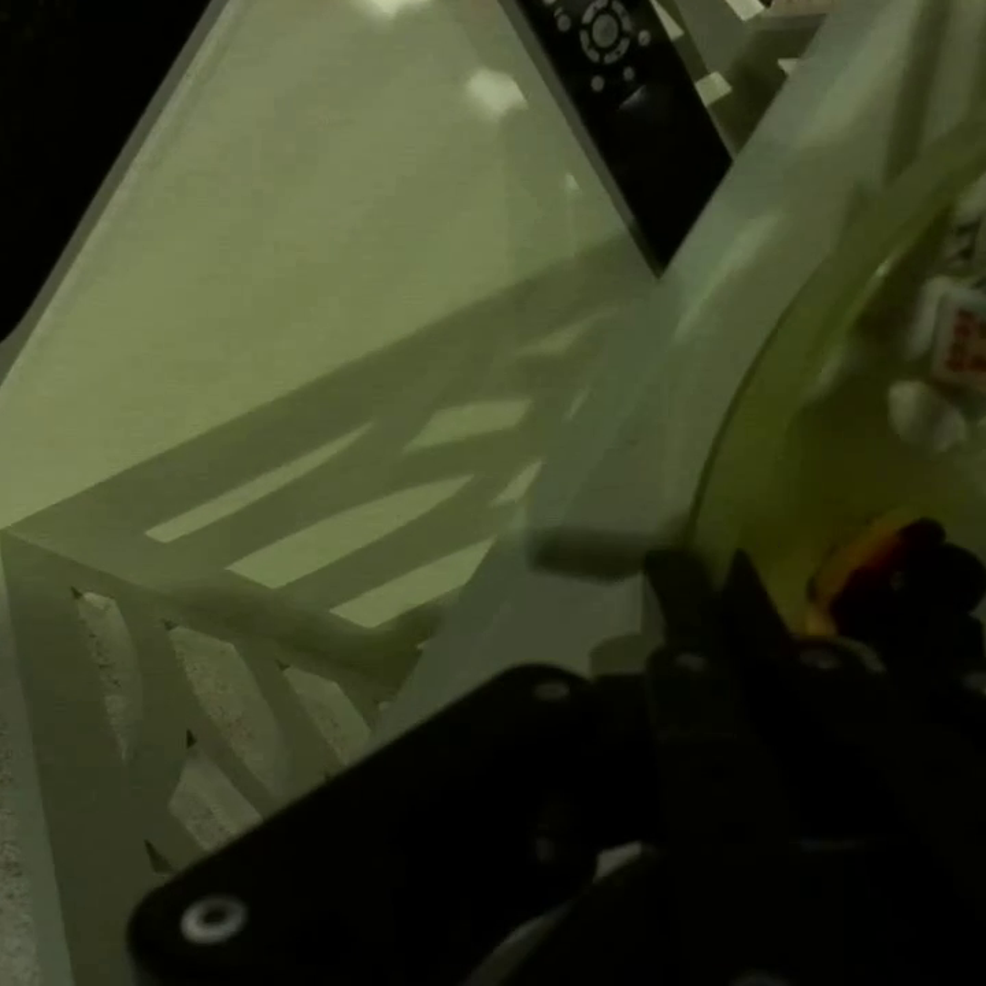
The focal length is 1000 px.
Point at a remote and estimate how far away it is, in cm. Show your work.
Location: (625, 110)
Opposite edges: (586, 135), (691, 81)
Size in pixels = √((691 − 586)² + (135 − 81)²) = 118 px
Real size ≈ 5.4 cm
Distance = focal length × real size / size in pixels = 1000 × 5.4 / 118 = 45.8 cm
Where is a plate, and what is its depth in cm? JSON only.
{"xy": [804, 452], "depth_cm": 16.6}
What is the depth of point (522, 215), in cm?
48.4
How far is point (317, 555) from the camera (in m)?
0.503
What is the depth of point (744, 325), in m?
0.164
